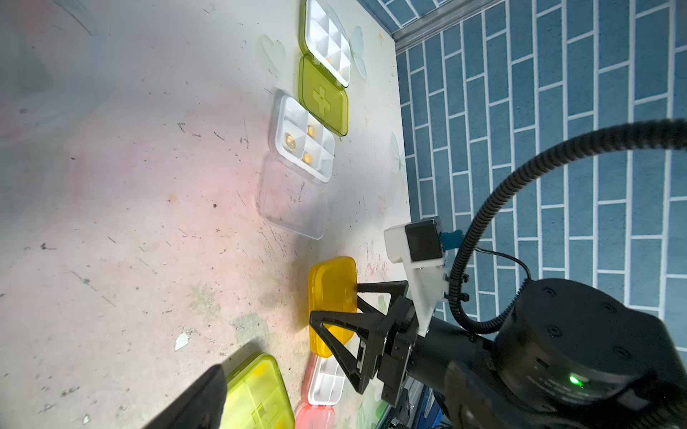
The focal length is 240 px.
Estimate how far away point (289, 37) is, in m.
0.290
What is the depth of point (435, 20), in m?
0.543
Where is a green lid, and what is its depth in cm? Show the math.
Position in the image: (323, 97)
Edges: (299, 73), (348, 122)
Span in pixels = √((348 - 299)² + (122 - 73)²) = 69 px
Physical span ≈ 9.6 cm
Distance = focal length × physical span / span in pixels = 240 × 9.6 / 69 = 33.4 cm
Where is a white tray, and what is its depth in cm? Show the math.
Position in the image: (294, 118)
Edges: (277, 117), (331, 167)
Span in pixels = √((331 - 277)² + (167 - 117)²) = 74 px
Physical span ≈ 9.1 cm
Distance = focal length × physical span / span in pixels = 240 × 9.1 / 74 = 29.5 cm
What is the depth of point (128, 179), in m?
0.167
